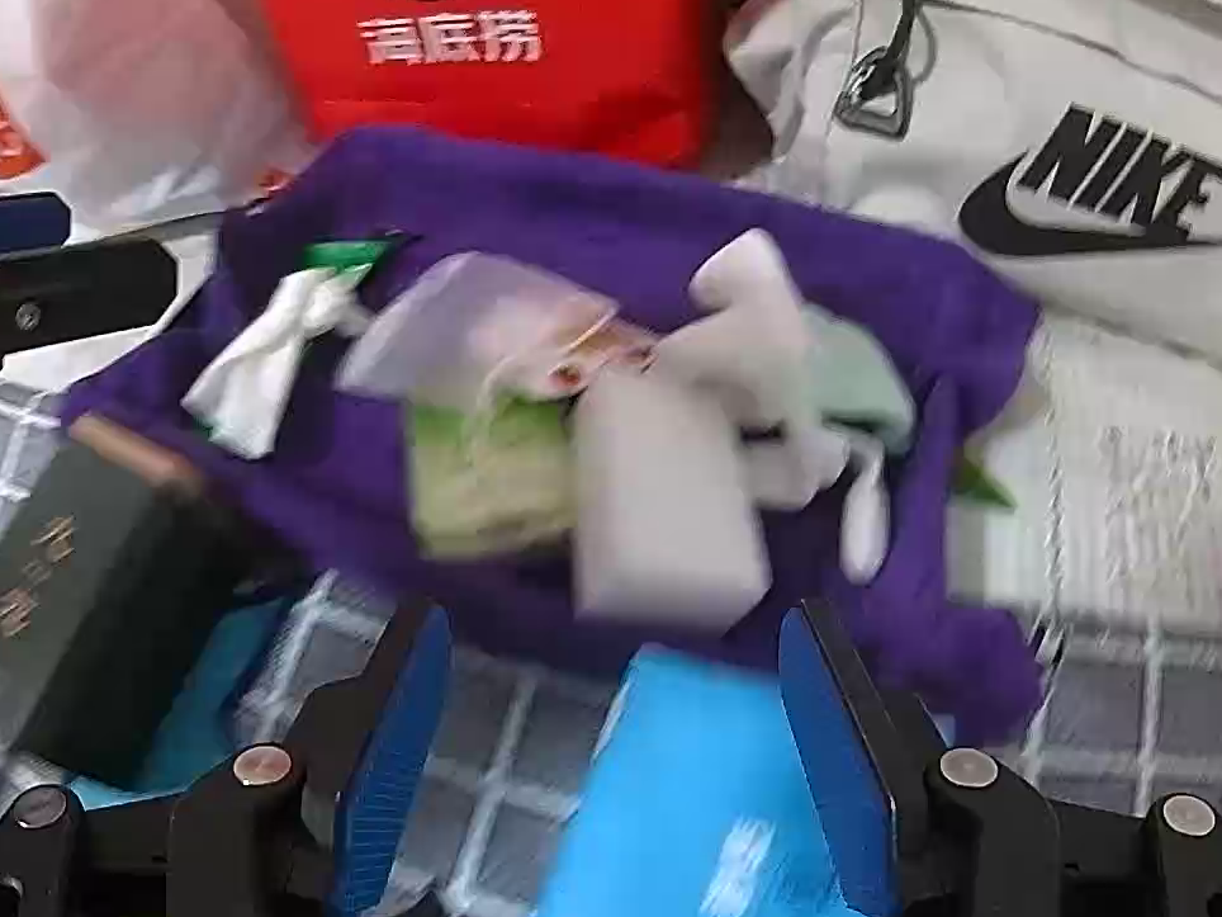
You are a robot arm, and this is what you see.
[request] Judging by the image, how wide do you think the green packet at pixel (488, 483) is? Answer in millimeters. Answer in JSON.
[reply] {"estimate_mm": 59}
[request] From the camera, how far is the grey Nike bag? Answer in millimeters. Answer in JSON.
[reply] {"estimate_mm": 259}
